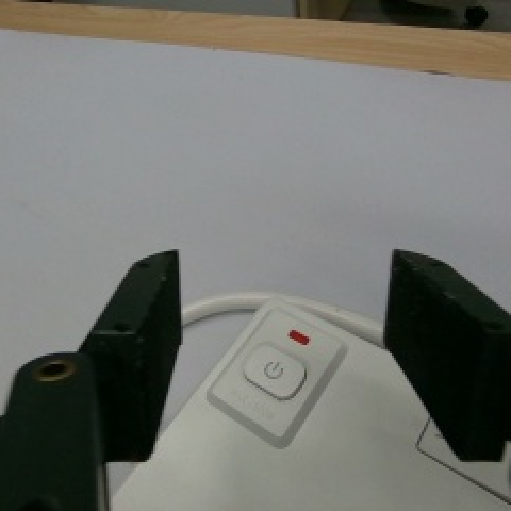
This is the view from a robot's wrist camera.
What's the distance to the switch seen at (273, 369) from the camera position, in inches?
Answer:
5.5 inches
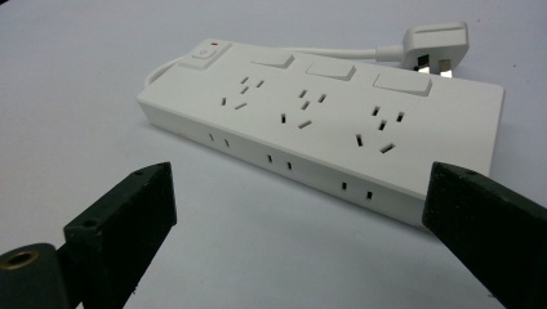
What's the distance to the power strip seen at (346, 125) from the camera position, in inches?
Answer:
5.9 inches
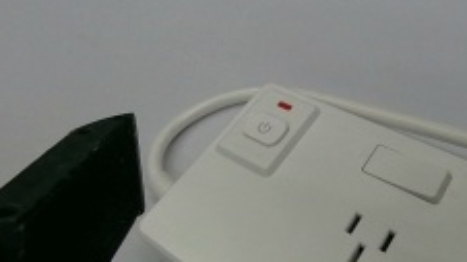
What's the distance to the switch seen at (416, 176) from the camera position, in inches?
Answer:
6.3 inches
